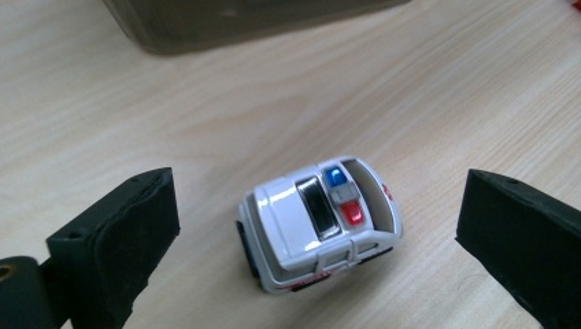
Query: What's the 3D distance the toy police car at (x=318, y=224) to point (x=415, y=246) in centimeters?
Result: approximately 6.6 cm
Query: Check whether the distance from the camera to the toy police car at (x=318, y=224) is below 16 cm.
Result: yes
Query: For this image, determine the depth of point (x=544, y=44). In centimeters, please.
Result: approximately 19.2 cm
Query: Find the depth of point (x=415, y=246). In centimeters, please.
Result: approximately 13.5 cm
